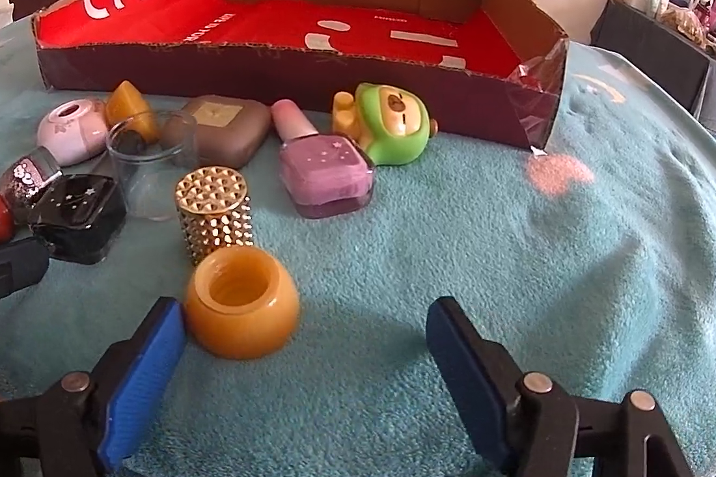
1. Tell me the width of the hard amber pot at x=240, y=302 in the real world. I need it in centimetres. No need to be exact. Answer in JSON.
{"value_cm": 3}
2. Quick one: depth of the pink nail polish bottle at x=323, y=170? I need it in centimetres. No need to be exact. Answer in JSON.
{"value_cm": 16}
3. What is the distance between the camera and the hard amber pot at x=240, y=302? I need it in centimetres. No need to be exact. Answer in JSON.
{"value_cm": 12}
